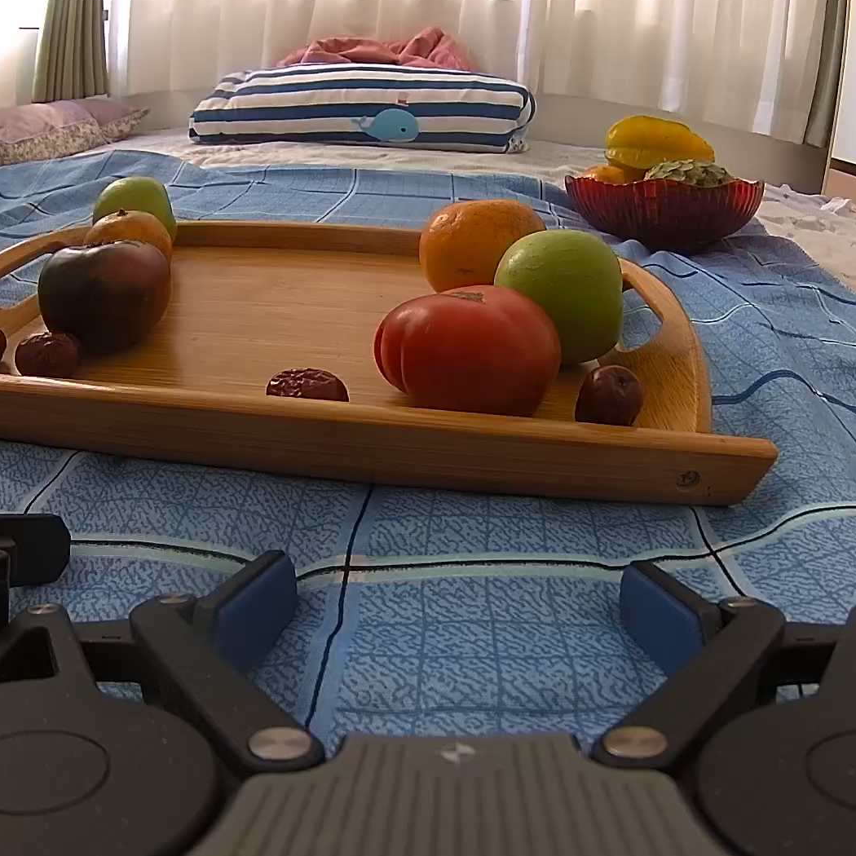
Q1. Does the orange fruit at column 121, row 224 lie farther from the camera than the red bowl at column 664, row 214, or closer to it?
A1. closer

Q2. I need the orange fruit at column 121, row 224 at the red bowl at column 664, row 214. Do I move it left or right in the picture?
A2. right

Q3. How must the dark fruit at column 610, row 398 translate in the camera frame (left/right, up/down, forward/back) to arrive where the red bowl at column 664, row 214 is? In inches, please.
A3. right 5.7, up 7.4, forward 13.4

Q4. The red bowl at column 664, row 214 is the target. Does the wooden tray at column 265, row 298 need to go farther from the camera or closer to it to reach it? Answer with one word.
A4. farther

